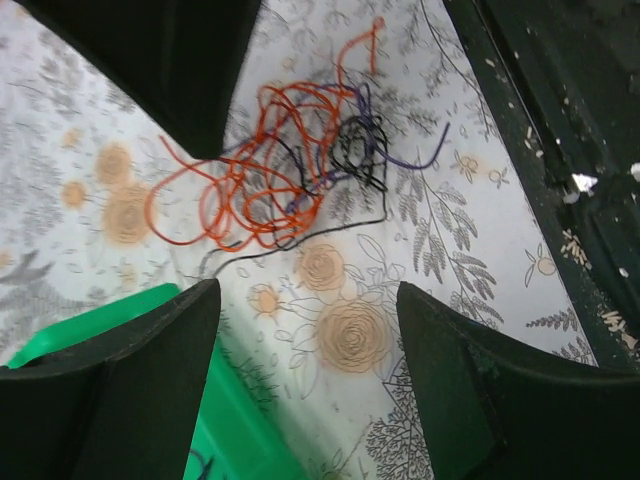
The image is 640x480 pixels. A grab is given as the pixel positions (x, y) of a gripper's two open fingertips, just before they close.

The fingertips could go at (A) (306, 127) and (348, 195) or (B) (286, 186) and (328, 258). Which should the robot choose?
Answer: B

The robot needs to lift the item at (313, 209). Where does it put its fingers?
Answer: [[276, 197], [331, 239]]

